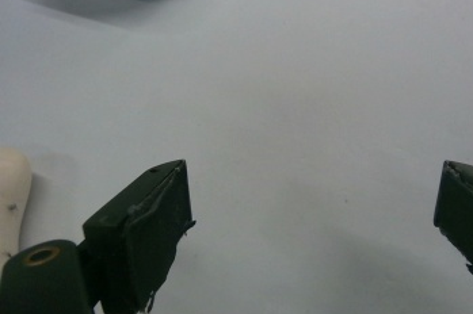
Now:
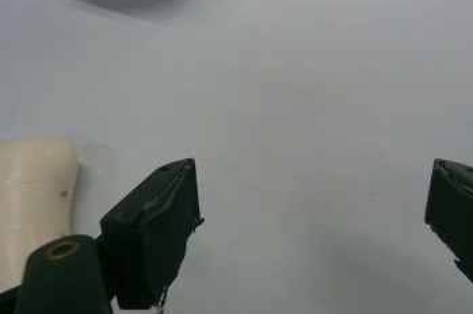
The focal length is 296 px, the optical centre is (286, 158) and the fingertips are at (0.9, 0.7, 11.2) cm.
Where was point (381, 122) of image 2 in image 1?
[371, 128]
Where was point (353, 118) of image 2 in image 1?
[340, 124]
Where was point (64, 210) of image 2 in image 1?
[11, 226]
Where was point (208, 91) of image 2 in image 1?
[180, 98]
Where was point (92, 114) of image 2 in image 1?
[54, 123]
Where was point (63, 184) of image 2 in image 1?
[11, 198]
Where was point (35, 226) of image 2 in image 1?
out of view
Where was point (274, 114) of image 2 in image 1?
[253, 121]
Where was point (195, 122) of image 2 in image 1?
[166, 130]
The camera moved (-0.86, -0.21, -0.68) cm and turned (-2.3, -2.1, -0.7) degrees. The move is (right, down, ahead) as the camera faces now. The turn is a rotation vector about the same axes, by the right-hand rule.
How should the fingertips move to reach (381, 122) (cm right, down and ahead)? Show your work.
In image 1: (371, 128)
Lens distortion: small
Corrected for the turn = (371, 128) rotated by (2.3, 2.1, 0.7) degrees = (384, 117)
Parallax in y = 117 - 122 = -5 px, too small to triangulate
Depth ~ 17.5 cm
Right of the camera = (x - centre x) * depth / focal length = (381 - 286) * 17.5 / 296 = 5.6 cm
Down from the camera = (y - centre y) * depth / focal length = (122 - 158) * 17.5 / 296 = -2.1 cm
Offset = (right, down, depth) - fingertips = (5.6, -2.1, 17.5) - (0.9, 0.7, 11.2) = (4.7, -2.8, 6.3) cm
Between the fingers? no
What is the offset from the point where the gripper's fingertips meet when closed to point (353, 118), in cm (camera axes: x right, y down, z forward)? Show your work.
In image 1: (340, 124)
Lens distortion: small
Corrected for the turn = (340, 124) rotated by (2.3, 2.1, 0.7) degrees = (352, 112)
Parallax in y = 112 - 118 = -6 px, too small to triangulate
Depth ~ 17.6 cm
Right of the camera = (x - centre x) * depth / focal length = (353 - 286) * 17.6 / 296 = 4.0 cm
Down from the camera = (y - centre y) * depth / focal length = (118 - 158) * 17.6 / 296 = -2.4 cm
Offset = (right, down, depth) - fingertips = (4.0, -2.4, 17.6) - (0.9, 0.7, 11.2) = (3.1, -3.1, 6.4) cm
Between the fingers? no
